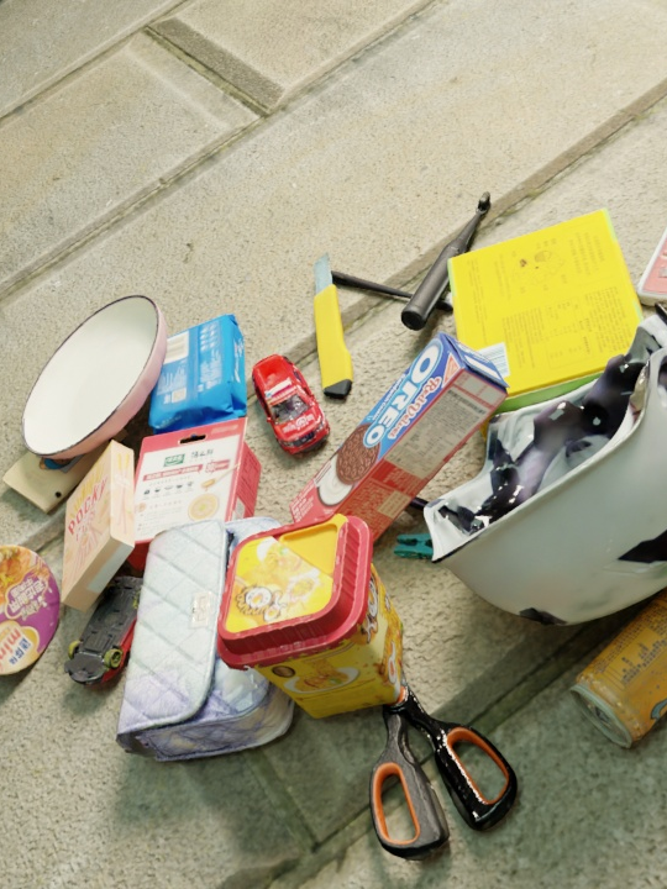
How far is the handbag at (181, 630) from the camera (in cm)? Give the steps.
Opposite edges: (208, 520), (208, 756)
Real span parallel to the image plane ≈ 19.0 cm
Span in pixels = 756 - 520 = 236 px
Focal length ≈ 1130 px
Depth = focal length · real span / span in pixels = 1130 · 19.0 / 236 = 91.0 cm
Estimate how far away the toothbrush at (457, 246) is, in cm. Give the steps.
Opposite edges: (490, 197), (404, 325)
Real span parallel to the image plane ≈ 15.5 cm
Span in pixels = √((490 - 404)² + (325 - 197)²) = 154 px
Depth = focal length · real span / span in pixels = 1130 · 15.5 / 154 = 113.7 cm
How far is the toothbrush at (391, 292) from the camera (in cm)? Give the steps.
Opposite edges: (332, 281), (448, 295)
Real span parallel to the image plane ≈ 11.9 cm
Span in pixels = √((448 - 332)² + (295 - 281)²) = 117 px
Depth = focal length · real span / span in pixels = 1130 · 11.9 / 117 = 114.9 cm
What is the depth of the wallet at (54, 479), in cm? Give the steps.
Opposite edges: (103, 445), (47, 513)
Real span parallel to the image plane ≈ 9.0 cm
Span in pixels = √((103 - 47)² + (513 - 445)²) = 88 px
Depth = focal length · real span / span in pixels = 1130 · 9.0 / 88 = 115.6 cm
